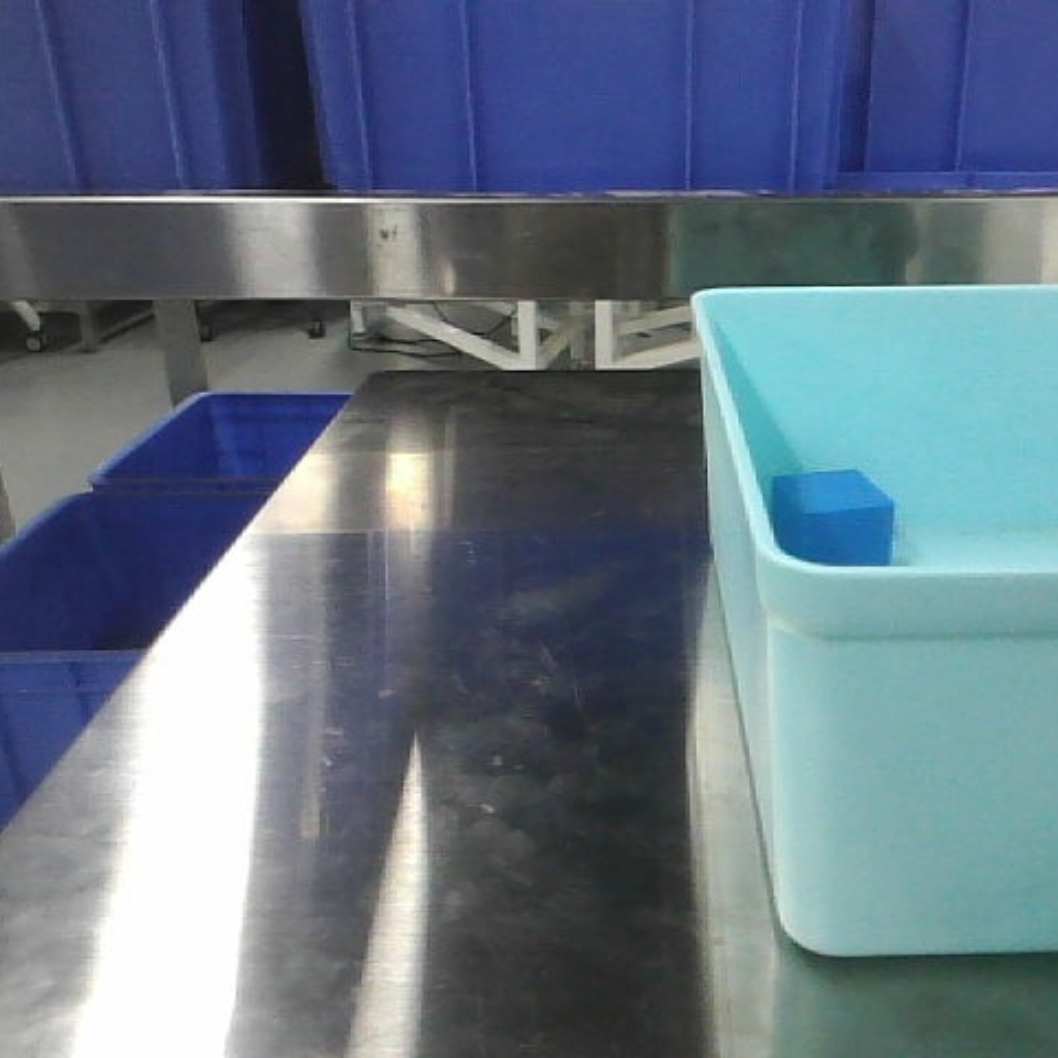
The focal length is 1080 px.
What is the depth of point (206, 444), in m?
1.397
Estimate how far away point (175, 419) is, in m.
1.376
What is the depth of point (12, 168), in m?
0.672
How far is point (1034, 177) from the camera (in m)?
0.802
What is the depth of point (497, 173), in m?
0.699
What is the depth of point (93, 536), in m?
1.114
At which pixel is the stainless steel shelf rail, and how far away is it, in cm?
(254, 247), 63.3 cm
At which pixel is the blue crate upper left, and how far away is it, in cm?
(54, 95), 65.7 cm
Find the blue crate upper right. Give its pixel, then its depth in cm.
(931, 95), 78.3 cm
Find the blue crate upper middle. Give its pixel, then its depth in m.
(408, 98), 0.681 m
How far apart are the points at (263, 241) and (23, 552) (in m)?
0.548
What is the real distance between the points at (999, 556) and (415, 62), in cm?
48.4
